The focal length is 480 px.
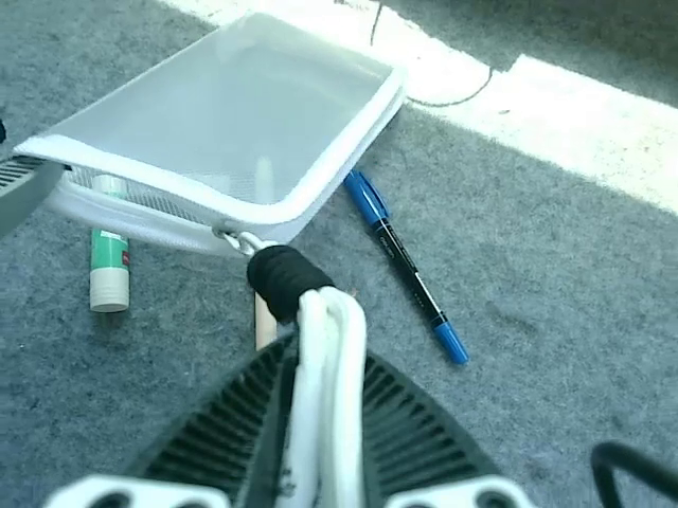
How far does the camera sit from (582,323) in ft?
0.98

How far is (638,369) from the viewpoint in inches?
11.53

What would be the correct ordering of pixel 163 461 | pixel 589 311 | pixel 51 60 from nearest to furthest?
pixel 163 461 < pixel 589 311 < pixel 51 60

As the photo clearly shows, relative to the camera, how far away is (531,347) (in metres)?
0.29

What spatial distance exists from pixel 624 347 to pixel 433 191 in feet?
0.51

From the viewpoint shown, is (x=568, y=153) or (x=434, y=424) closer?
(x=434, y=424)

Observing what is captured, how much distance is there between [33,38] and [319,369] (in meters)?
0.36

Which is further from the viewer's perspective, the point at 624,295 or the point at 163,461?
the point at 624,295

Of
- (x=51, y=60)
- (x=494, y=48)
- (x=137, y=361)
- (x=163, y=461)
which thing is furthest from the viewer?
(x=494, y=48)

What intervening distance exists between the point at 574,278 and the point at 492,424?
0.11m

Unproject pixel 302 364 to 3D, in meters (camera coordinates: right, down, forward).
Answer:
(-0.012, 0.027, 0.116)

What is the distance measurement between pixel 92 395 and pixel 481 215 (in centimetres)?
25.7

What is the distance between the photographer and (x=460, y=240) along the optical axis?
12.29 inches

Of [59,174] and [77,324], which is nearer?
[59,174]

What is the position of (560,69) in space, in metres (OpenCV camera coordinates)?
(0.161, -0.143, 0.368)

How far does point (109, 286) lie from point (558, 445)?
10.60 inches

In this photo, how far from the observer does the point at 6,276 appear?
10.99 inches

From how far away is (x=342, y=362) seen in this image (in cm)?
11.2

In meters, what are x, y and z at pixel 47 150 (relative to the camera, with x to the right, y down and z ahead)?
(-0.114, -0.039, 0.179)

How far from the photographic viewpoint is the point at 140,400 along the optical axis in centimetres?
26.3

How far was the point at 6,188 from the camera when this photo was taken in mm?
158

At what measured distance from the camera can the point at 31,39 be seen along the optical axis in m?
0.34

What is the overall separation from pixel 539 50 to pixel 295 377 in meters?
0.36
